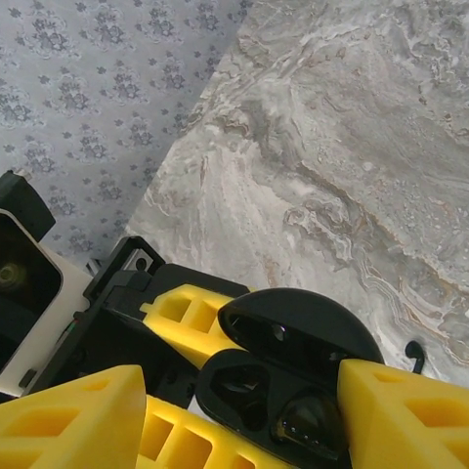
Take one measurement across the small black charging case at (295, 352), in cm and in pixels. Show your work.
Physical span ≈ 4.1 cm
Opposite edges: (265, 449), (314, 293)
Span in the image = √((314 - 265)² + (449 - 293)²) = 164 px
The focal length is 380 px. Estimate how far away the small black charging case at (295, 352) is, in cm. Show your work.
Distance from the camera = focal length · physical span / span in the image = 380 · 4.1 / 164 = 9.5 cm
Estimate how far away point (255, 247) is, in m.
0.472
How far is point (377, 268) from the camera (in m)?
0.365
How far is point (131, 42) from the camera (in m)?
0.604
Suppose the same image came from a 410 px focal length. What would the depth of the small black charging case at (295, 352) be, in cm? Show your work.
Distance from the camera = focal length · physical span / span in the image = 410 · 4.1 / 164 = 10.2 cm
